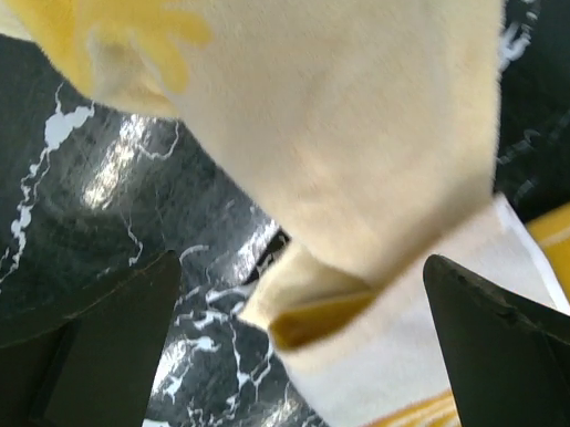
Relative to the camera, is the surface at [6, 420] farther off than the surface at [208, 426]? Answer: no
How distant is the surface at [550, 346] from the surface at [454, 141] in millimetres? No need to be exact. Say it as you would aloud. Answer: one hundred twenty-five millimetres
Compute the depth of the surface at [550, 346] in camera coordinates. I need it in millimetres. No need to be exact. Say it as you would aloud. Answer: seventy-three millimetres
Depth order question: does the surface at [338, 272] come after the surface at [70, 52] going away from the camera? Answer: yes
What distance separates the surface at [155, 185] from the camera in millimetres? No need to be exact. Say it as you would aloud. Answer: two hundred ten millimetres
